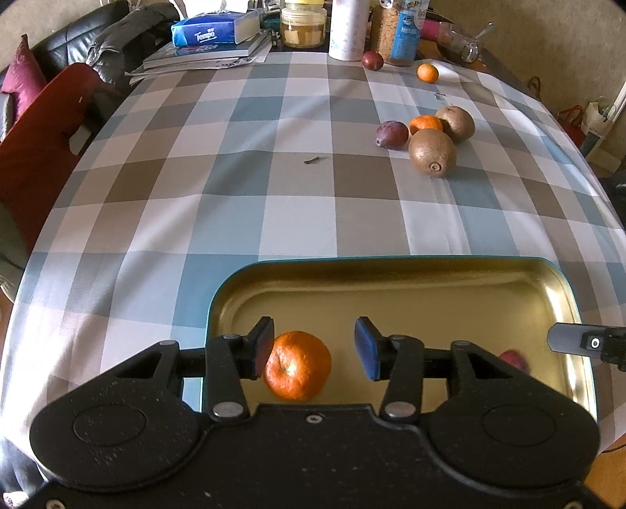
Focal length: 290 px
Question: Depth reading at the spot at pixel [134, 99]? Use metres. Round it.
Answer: Roughly 0.38 m.

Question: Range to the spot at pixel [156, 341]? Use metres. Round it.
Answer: Roughly 0.20 m.

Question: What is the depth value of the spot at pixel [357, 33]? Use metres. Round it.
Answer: Roughly 0.40 m.

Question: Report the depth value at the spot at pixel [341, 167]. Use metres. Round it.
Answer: Roughly 0.29 m.

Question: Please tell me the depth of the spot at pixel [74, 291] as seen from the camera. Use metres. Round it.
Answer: Roughly 0.21 m.

